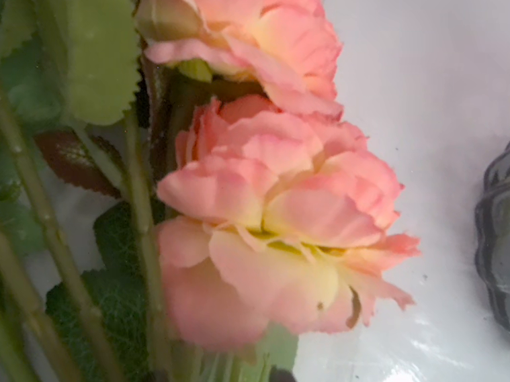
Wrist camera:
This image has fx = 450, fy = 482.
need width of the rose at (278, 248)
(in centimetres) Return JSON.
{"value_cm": 5.5}

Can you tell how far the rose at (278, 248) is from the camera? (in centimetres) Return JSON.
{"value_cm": 9.5}

